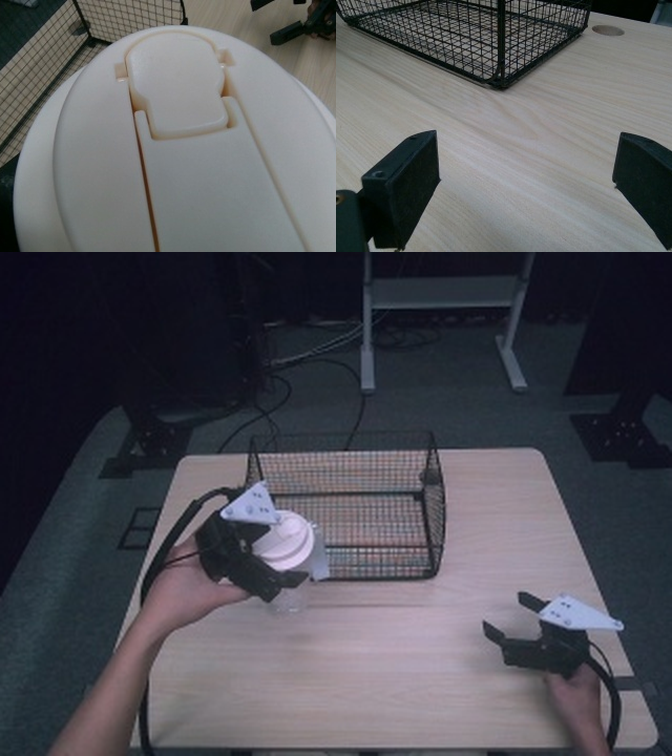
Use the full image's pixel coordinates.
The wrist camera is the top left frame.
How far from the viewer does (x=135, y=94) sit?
7.1 cm

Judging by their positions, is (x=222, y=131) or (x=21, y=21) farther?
(x=21, y=21)

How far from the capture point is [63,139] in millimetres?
62

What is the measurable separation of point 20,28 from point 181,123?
174.3 cm

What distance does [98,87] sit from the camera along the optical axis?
72 mm

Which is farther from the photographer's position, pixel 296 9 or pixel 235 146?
pixel 296 9

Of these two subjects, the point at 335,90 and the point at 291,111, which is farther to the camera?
the point at 335,90

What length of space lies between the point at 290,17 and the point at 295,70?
125 mm

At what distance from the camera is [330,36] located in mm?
389

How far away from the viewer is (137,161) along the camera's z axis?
0.196ft

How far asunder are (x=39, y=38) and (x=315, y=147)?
539 mm

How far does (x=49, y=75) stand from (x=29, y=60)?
6.6 cm

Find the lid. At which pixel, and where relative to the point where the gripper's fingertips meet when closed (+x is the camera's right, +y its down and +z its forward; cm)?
(192,152), offset (0.5, -0.1, -5.4)

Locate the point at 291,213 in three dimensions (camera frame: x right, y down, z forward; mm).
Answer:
(29, 20, 55)

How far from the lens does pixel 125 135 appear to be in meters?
0.063

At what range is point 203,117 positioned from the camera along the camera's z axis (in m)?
0.066

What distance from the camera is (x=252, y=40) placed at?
0.414 m

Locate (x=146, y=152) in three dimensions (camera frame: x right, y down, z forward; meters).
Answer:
(-0.006, 0.007, 0.060)
